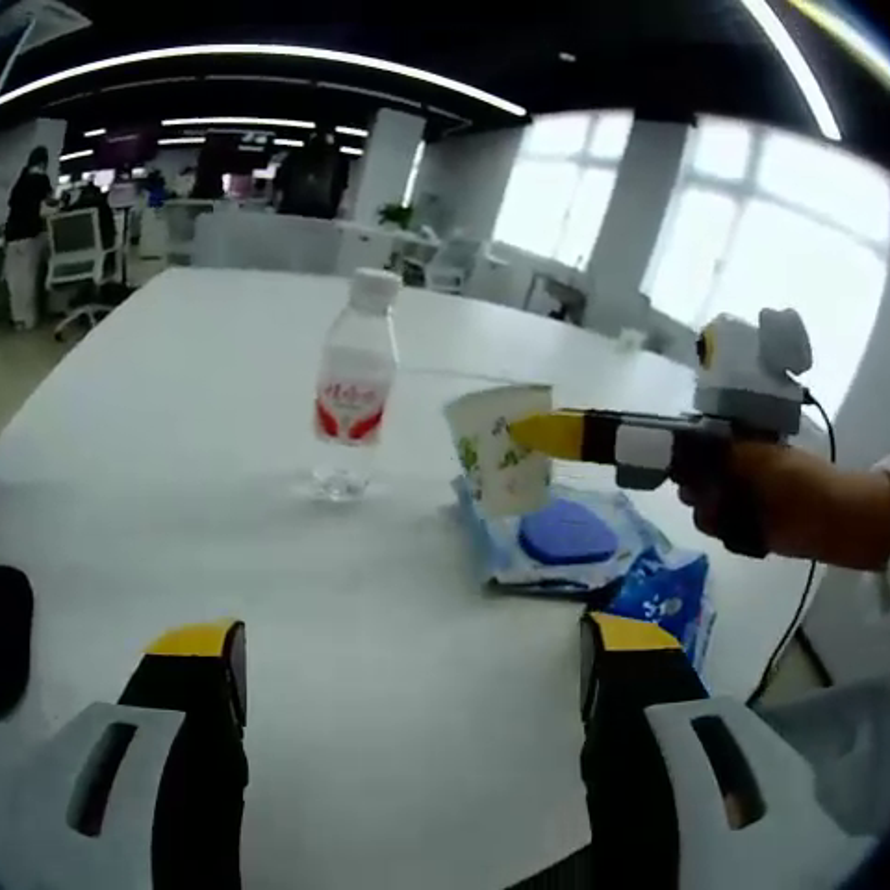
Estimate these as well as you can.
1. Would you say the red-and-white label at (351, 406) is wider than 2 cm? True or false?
true
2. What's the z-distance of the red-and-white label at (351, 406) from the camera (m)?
0.260 m
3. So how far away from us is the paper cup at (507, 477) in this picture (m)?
0.242 m
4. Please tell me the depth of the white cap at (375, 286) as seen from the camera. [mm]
226 mm
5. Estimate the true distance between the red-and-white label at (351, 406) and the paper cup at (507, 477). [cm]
11.1 cm
